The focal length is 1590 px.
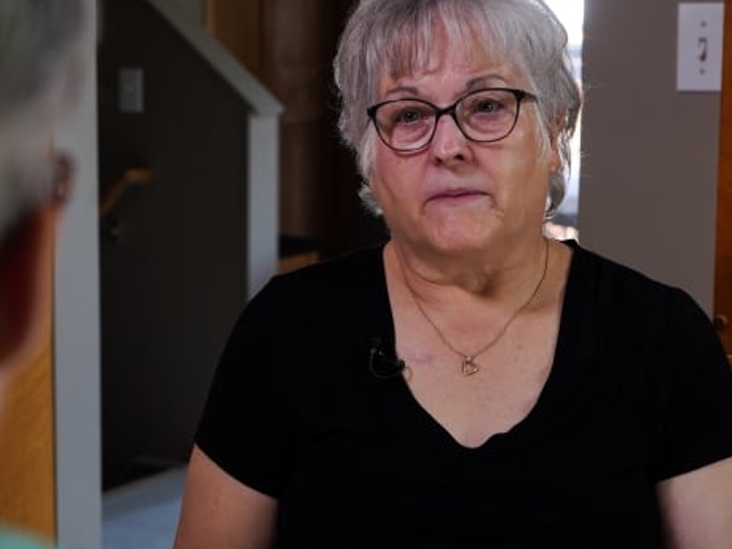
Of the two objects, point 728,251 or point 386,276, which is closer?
point 386,276

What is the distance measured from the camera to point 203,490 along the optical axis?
167cm

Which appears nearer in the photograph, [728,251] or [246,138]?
[728,251]

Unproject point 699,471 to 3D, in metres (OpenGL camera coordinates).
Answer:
(0.34, -0.20, -1.61)

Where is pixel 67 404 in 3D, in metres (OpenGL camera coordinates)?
(-0.39, -0.17, -2.04)

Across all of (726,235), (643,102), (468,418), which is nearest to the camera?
(468,418)

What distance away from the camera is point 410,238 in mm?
1713

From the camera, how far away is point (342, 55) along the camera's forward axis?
1.80 m

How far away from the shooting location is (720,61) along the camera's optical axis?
2.87 m

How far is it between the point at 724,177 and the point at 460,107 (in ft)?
2.10

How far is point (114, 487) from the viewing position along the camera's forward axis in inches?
172

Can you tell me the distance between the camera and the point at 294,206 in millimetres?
5045

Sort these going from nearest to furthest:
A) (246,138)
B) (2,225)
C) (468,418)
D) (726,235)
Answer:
(2,225)
(468,418)
(726,235)
(246,138)

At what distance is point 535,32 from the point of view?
5.60 ft

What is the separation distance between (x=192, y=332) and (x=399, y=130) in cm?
289

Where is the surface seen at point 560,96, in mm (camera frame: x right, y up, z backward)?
(213, 195, -1755)

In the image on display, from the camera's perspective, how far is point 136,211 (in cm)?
459

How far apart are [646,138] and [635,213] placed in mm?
140

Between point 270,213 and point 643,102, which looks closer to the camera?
point 643,102

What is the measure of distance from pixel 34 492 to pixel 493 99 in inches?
26.7

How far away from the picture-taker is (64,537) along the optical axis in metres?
2.06

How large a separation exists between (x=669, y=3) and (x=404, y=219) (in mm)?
1315

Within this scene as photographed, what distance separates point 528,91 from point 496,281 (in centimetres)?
21
